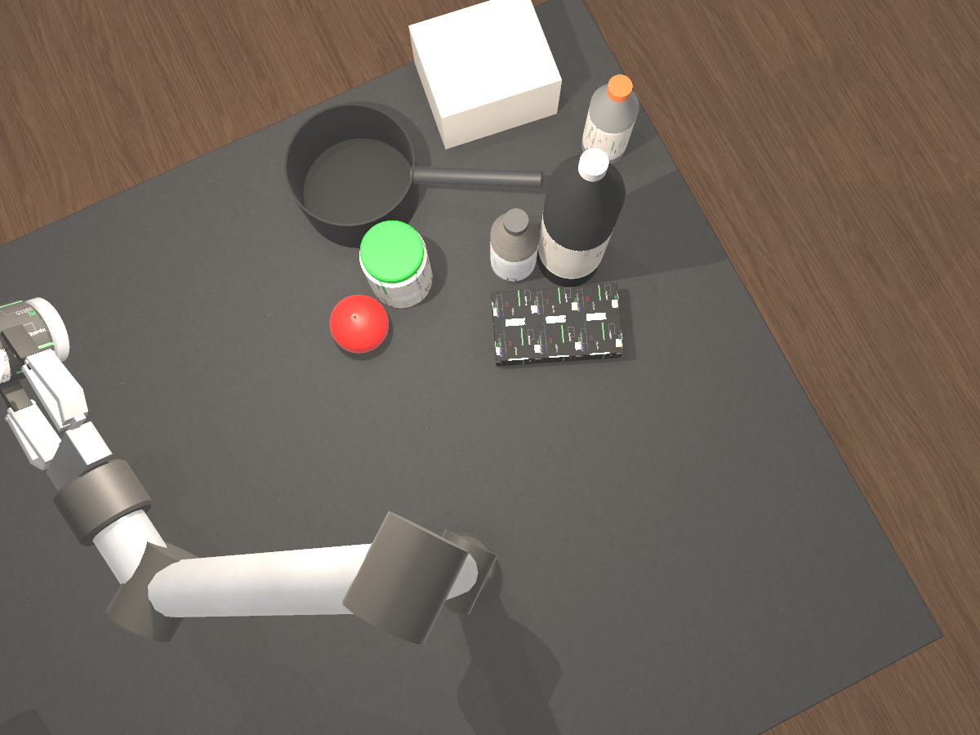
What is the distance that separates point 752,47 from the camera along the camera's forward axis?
199.9 centimetres

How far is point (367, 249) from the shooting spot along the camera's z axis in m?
1.07

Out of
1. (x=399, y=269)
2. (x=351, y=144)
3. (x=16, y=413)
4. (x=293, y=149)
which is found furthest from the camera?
(x=351, y=144)

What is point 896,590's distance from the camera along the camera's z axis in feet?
3.65

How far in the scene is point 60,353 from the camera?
2.723 ft

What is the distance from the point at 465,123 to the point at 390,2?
3.336 ft

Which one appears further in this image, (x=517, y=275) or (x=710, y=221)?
(x=710, y=221)

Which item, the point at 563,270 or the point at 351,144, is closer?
the point at 563,270

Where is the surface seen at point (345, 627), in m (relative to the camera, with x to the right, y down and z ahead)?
(-0.185, 0.332, 1.107)

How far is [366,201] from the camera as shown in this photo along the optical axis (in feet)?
3.97

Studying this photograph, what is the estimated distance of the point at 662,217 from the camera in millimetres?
1209

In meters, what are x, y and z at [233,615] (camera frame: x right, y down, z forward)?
(-0.209, 0.202, 0.707)

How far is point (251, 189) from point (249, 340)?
218mm

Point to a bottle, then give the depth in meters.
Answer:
[579, 217], 0.951 meters

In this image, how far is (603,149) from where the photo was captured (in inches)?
46.25

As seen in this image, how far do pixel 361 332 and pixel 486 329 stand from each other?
17.4 centimetres

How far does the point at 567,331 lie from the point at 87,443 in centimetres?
60.4

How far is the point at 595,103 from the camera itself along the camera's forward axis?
110.8 centimetres
